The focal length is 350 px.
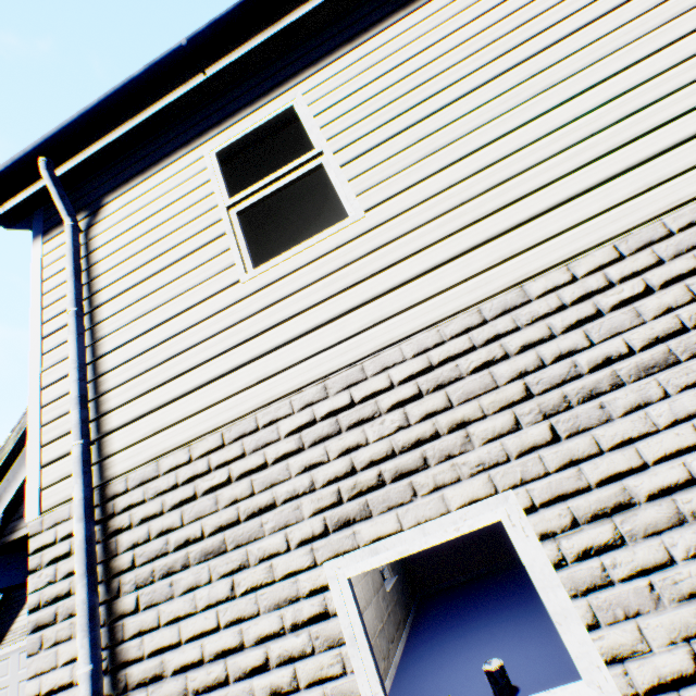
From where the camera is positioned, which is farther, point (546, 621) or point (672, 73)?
point (546, 621)

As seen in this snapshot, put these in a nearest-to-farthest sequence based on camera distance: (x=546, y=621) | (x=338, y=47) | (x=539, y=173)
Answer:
(x=539, y=173) < (x=338, y=47) < (x=546, y=621)

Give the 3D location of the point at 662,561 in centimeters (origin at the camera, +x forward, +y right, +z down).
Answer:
(145, 131, 89)

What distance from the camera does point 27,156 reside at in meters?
3.39

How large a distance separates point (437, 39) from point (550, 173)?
1634 millimetres

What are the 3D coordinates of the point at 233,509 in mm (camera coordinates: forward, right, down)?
(2086, -688, 968)

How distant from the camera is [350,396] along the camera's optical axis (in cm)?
208

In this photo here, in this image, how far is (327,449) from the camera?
203 centimetres

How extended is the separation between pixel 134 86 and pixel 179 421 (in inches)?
124

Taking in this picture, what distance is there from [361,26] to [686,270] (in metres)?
3.27

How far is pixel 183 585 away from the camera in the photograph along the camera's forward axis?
2033 mm

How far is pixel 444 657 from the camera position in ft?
20.3

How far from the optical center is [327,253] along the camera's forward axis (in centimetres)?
246

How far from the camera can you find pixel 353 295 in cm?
229

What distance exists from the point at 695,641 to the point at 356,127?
3462 millimetres

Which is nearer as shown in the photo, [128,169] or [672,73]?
[672,73]

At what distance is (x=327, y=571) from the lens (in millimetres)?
1811

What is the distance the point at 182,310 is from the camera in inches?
107

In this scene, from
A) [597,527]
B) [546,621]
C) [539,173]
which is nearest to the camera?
[597,527]

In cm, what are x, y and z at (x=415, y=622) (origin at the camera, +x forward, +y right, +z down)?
(829, 162, 654)

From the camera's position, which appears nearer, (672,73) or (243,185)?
(672,73)

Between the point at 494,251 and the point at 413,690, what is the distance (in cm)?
697

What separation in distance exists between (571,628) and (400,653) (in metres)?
7.44
